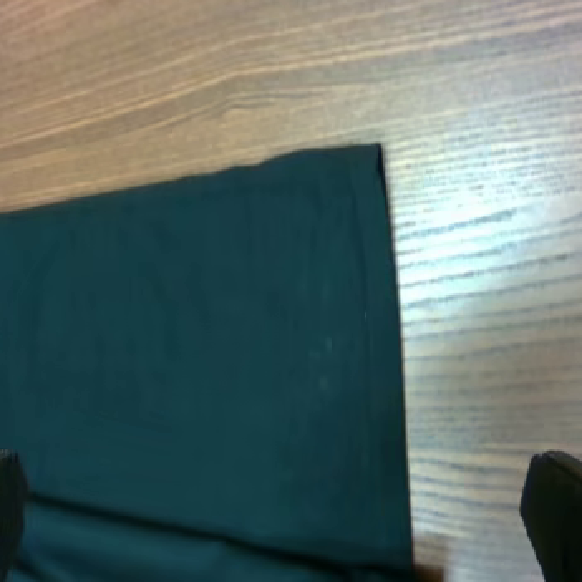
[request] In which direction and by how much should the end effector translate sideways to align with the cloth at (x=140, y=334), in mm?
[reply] Left by 90 millimetres.
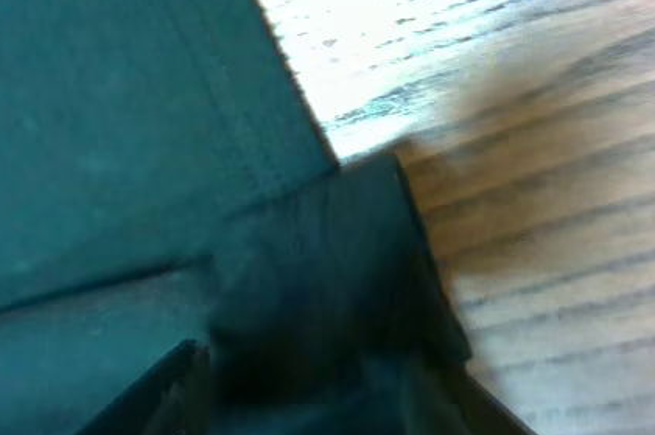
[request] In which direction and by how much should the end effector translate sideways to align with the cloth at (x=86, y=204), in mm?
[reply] Left by 57 millimetres.
